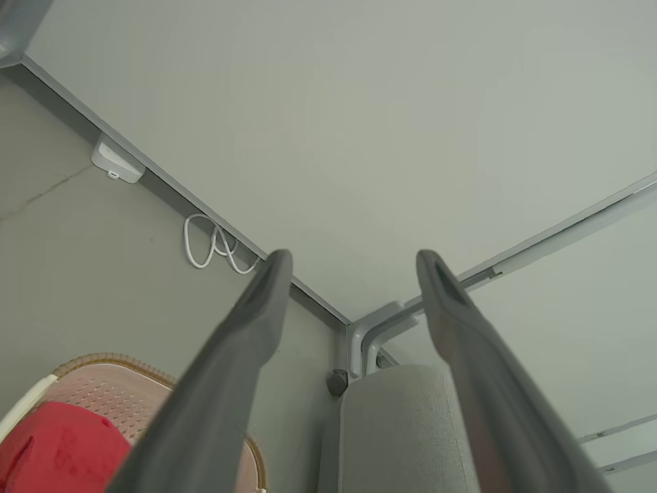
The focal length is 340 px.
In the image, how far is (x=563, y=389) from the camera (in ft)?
3.79

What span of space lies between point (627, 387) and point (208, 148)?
1629 mm

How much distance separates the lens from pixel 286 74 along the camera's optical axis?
0.58m

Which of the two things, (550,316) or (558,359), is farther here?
(558,359)

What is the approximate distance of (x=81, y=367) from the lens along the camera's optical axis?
1.245 feet

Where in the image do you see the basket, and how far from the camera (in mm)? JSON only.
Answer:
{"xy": [92, 383], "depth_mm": 421}

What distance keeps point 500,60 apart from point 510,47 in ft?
0.08

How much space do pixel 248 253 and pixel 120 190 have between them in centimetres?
31.9

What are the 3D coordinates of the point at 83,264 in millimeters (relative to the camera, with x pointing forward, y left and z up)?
(589, 405, -30)

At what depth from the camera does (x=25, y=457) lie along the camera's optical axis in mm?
341

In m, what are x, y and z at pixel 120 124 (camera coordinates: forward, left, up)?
(0.666, 0.397, 0.236)

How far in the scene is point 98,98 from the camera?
639mm

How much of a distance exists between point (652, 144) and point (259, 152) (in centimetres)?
81.2

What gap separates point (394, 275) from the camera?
0.86 meters

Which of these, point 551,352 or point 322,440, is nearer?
point 322,440

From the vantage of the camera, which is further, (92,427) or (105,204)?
(105,204)

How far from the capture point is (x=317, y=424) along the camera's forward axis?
2.603ft

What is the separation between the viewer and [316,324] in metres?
0.99
